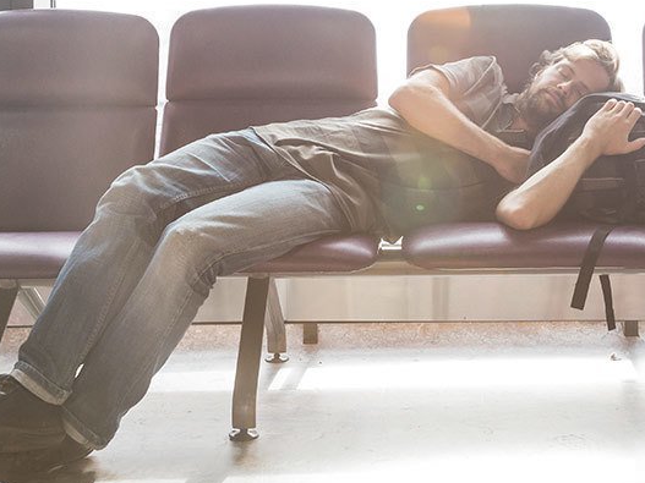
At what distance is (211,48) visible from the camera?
231cm

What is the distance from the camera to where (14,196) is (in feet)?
7.37

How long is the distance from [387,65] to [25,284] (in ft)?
4.47

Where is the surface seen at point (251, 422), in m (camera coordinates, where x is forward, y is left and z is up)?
(1.62, 0.12, -0.32)

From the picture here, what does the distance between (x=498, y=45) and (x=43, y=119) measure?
1119mm

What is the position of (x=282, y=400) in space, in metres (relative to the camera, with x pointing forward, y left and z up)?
(1.92, 0.08, -0.33)

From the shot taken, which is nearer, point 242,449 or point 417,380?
point 242,449

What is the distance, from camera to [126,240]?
1.48 meters

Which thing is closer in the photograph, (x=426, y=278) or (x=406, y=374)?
(x=406, y=374)

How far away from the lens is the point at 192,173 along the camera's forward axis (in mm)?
1644

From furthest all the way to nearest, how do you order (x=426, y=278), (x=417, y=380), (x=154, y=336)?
(x=426, y=278)
(x=417, y=380)
(x=154, y=336)

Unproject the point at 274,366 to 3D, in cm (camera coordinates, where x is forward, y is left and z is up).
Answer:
(224, 11, -30)

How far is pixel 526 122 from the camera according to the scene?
1943mm

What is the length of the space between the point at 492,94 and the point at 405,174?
1.10ft

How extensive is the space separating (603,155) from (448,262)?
420 mm

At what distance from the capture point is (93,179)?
227 centimetres

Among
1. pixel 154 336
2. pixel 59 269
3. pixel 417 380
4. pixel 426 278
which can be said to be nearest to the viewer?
pixel 154 336

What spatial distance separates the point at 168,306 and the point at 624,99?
0.98 metres

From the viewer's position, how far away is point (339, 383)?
2.07 meters

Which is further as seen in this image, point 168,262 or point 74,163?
point 74,163

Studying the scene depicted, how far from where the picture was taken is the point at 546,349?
92.4 inches

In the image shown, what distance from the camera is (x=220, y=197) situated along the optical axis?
1.67 meters

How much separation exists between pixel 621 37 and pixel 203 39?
1185 millimetres
